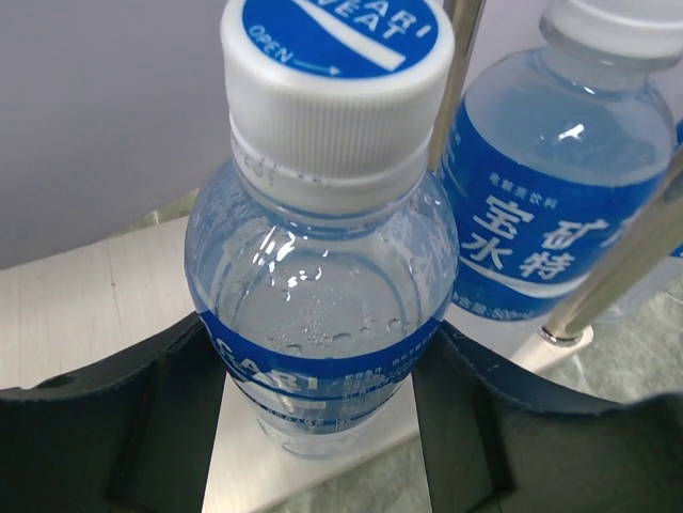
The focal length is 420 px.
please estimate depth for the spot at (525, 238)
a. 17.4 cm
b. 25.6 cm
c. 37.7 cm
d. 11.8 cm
d. 11.8 cm
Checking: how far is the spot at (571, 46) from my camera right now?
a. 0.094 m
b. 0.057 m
a. 0.094 m
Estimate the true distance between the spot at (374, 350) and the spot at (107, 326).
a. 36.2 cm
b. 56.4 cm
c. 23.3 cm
c. 23.3 cm
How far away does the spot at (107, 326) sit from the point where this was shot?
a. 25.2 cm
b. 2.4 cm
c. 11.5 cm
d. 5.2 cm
a. 25.2 cm
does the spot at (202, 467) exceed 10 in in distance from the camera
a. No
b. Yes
a. No
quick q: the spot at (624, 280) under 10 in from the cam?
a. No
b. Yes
b. Yes
